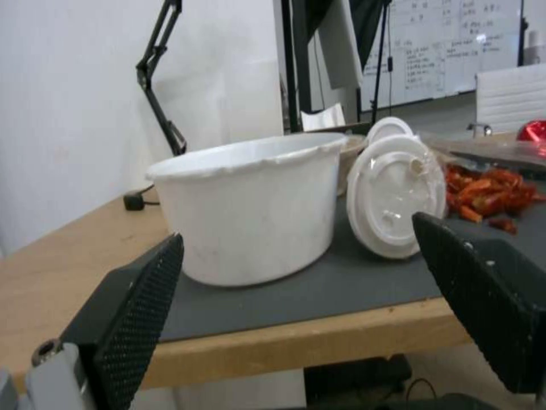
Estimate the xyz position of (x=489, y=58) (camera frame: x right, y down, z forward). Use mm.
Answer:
(1978, -1041, 2514)

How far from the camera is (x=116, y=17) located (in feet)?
2.434

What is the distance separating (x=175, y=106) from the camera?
793 mm

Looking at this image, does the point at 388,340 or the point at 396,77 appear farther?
the point at 396,77

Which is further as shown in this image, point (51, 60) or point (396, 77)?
point (396, 77)

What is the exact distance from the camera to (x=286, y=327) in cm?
20.6

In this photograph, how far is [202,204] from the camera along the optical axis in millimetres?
235

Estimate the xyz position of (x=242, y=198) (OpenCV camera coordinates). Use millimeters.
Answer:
(-26, -7, 230)

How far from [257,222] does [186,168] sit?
168 millimetres

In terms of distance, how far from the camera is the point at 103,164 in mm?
826

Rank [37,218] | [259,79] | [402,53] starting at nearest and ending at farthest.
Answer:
[259,79] < [37,218] < [402,53]

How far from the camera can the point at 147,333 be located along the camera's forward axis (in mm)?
85

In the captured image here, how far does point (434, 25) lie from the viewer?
7.962ft

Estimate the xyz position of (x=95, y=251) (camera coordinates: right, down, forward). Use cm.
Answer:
(-27.0, 4.8, 41.5)

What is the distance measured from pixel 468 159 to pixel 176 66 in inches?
28.08

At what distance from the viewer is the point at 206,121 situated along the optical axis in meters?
0.804

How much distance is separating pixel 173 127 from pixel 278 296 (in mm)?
557

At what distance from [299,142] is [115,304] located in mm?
346

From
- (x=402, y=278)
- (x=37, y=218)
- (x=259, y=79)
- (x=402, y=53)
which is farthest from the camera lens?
(x=402, y=53)

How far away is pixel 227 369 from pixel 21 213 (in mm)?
991

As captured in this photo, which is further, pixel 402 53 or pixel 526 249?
pixel 402 53

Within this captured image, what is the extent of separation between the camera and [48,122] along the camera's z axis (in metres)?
0.794

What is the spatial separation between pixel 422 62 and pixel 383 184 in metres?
2.748
